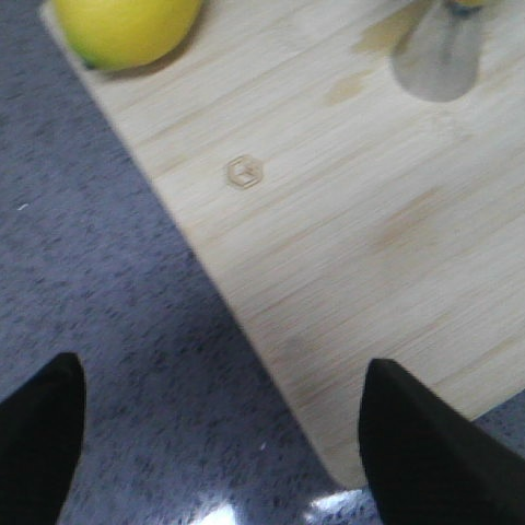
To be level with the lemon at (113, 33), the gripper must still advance 15.0 cm.
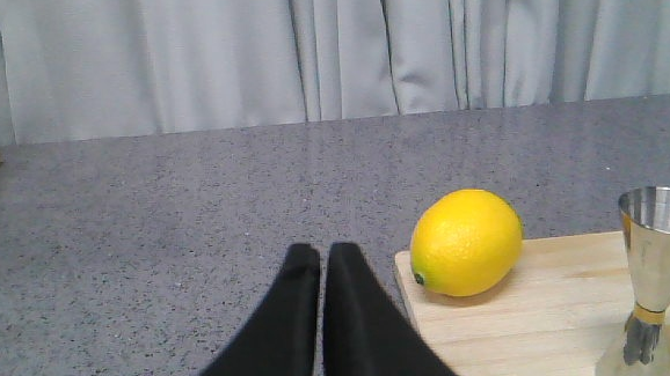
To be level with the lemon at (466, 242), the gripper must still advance 22.7 cm.
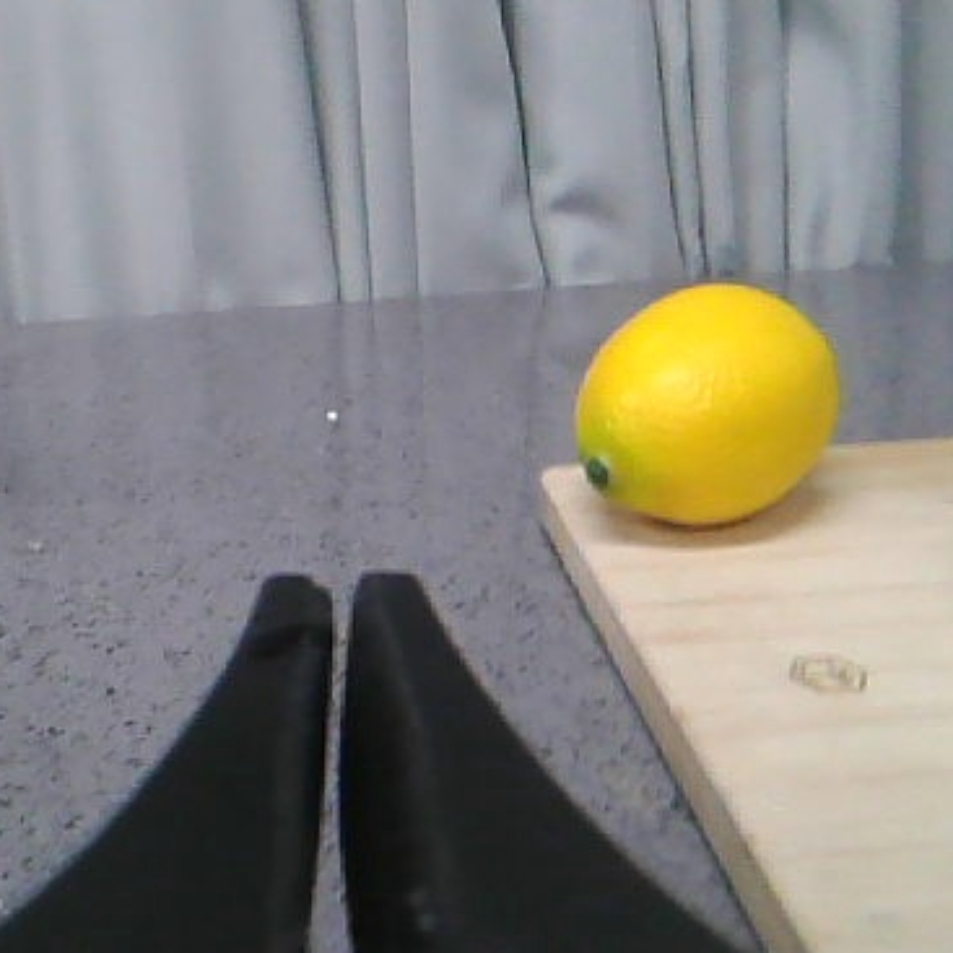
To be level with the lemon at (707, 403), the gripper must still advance 22.7 cm.
